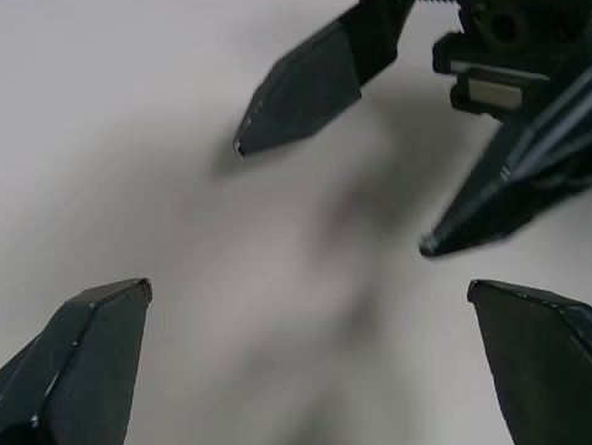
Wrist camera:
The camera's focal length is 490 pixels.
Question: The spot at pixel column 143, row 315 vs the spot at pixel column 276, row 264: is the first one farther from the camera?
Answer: No

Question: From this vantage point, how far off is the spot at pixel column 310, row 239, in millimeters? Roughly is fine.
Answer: 190

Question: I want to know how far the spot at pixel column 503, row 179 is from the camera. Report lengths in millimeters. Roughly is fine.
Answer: 98

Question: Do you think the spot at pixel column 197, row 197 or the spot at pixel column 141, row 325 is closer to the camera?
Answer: spot at pixel column 141, row 325

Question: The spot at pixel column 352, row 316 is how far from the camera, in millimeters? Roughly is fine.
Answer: 169

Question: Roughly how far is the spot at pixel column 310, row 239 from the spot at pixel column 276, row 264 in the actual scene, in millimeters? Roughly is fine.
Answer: 19

